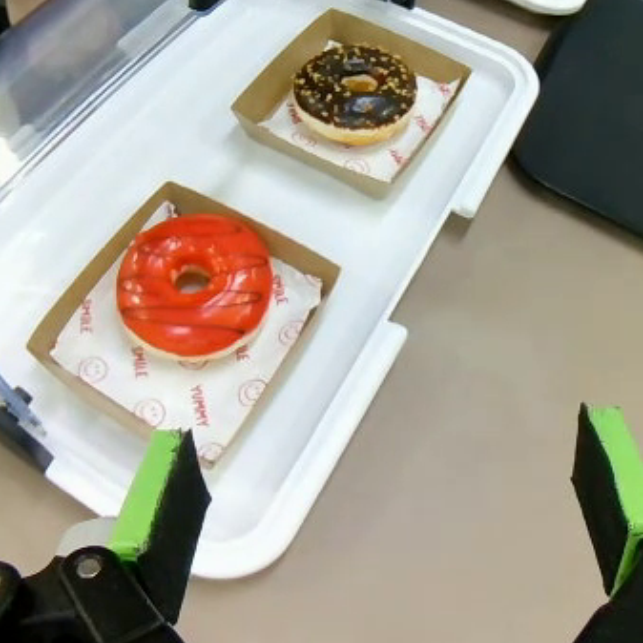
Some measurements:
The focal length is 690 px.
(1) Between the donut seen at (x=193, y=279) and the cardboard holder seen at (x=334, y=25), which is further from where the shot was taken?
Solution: The cardboard holder
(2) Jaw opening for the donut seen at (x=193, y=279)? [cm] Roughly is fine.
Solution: Roughly 9cm
